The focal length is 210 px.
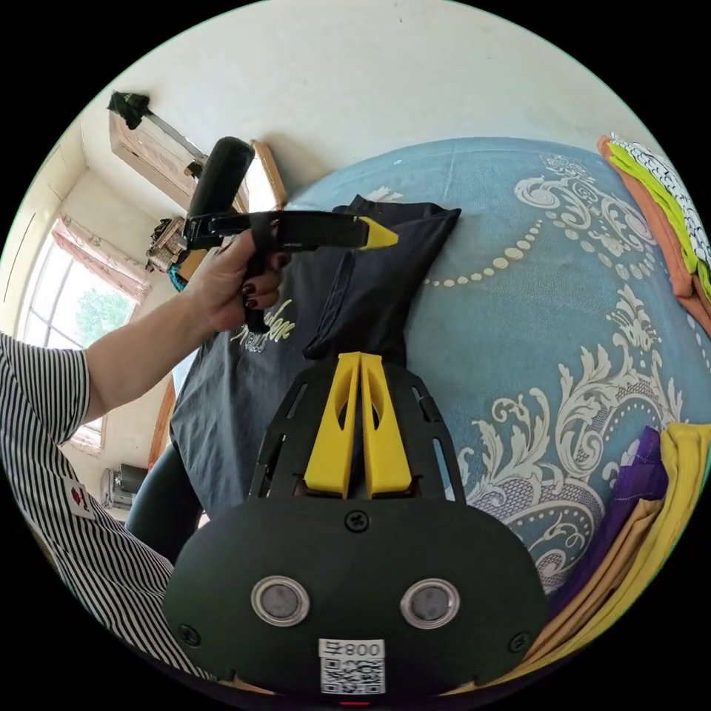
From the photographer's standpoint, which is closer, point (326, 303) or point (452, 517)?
point (452, 517)

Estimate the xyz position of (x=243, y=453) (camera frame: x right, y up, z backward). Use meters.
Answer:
(-0.215, -0.172, -0.331)

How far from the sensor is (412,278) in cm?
29.1

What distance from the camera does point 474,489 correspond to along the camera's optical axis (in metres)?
0.165

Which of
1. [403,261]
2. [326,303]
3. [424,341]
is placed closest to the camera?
[424,341]

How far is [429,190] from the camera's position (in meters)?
0.385

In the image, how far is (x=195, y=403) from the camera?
21.51 inches

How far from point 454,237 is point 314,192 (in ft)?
2.968

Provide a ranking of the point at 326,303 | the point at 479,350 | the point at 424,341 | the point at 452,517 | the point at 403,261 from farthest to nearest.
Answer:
the point at 326,303 > the point at 403,261 > the point at 424,341 > the point at 479,350 > the point at 452,517

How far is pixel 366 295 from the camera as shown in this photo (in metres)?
0.334

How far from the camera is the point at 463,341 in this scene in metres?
0.233

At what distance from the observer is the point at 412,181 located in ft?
1.424

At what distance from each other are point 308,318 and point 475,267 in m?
0.312

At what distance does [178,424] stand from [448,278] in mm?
887

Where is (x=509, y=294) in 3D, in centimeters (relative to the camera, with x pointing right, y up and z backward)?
(19.7, 8.7, -21.9)

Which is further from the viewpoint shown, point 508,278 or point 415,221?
point 415,221

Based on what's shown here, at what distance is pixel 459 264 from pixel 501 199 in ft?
0.688

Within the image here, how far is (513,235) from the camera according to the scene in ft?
0.788

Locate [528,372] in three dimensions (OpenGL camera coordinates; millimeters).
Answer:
(183, -12, -179)

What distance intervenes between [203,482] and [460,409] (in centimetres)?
57.3

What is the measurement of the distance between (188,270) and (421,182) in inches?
142.99

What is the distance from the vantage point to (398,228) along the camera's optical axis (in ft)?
1.184

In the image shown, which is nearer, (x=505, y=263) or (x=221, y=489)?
(x=505, y=263)
